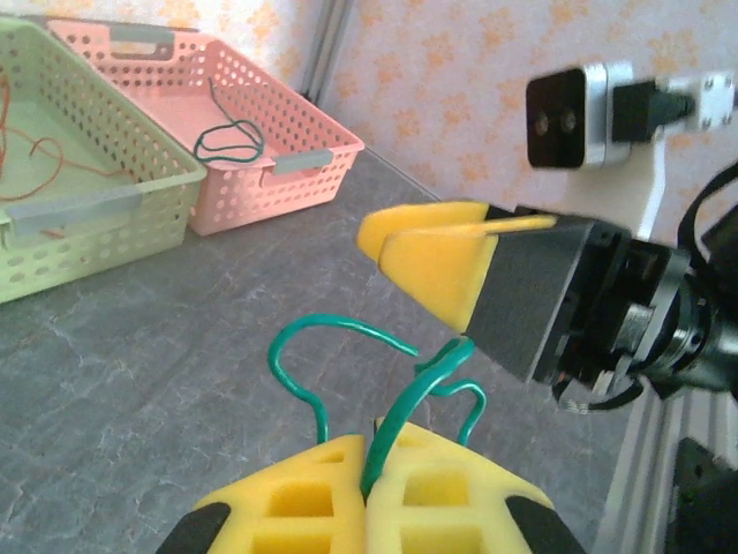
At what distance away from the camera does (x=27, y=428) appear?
0.26m

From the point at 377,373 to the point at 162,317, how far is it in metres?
0.18

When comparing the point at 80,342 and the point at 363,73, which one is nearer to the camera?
the point at 80,342

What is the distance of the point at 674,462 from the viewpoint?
428 millimetres

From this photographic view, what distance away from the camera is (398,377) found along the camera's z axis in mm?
389

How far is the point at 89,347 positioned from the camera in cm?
30.9

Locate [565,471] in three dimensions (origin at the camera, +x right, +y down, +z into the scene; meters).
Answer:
(0.169, 0.162, 0.377)

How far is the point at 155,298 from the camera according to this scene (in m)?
0.36

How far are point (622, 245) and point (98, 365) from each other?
31.3 centimetres

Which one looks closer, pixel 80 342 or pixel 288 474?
pixel 288 474

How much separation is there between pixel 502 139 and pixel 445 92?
117 millimetres

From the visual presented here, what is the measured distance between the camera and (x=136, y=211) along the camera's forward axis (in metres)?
0.34

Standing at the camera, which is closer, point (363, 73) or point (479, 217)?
point (479, 217)

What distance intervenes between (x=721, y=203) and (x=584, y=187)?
0.50m

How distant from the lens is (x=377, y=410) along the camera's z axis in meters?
0.36

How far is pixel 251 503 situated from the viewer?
0.209 feet

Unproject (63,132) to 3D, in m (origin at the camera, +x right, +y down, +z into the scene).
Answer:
(-0.310, -0.151, 0.465)

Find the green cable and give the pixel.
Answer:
(381, 453)
